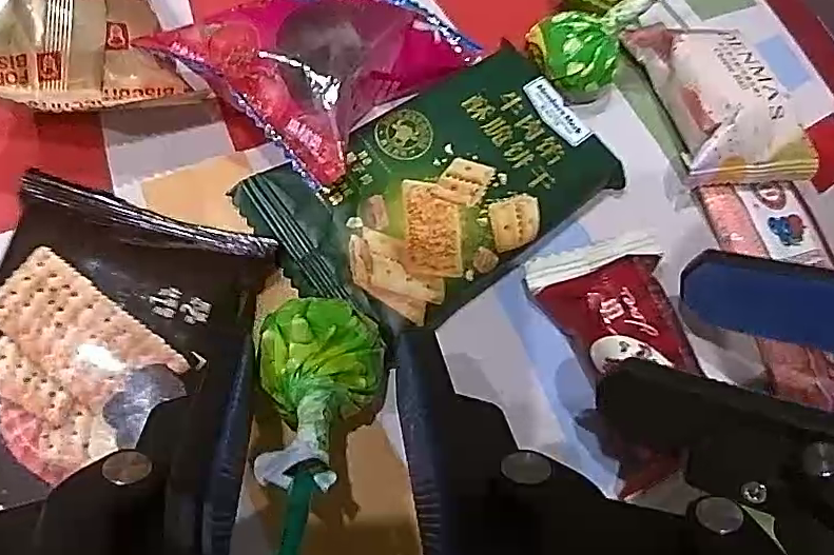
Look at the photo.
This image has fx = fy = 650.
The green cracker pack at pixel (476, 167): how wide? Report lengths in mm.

47 mm.

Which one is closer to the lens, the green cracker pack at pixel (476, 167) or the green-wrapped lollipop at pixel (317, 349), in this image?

The green-wrapped lollipop.

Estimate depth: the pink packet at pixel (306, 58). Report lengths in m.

0.142 m.

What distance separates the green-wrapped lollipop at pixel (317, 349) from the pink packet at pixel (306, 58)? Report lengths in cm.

6.3 cm.

